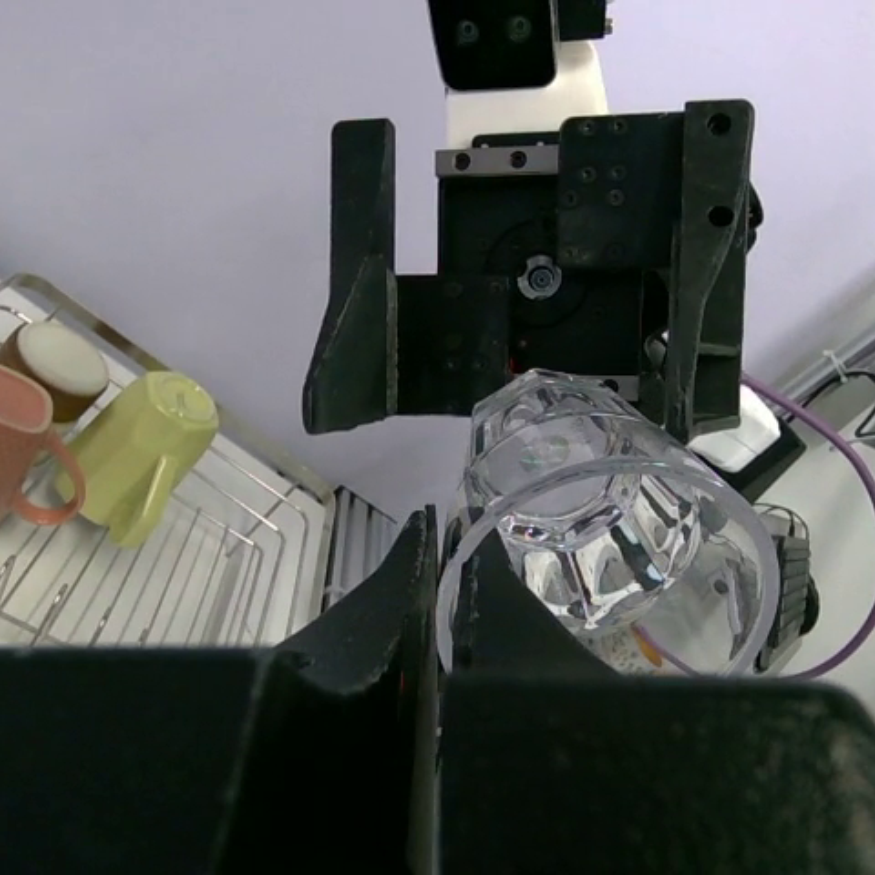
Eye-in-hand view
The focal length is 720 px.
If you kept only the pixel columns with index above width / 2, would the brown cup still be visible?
no
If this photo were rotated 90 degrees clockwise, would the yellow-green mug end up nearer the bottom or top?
top
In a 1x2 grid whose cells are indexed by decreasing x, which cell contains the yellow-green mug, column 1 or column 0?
column 1
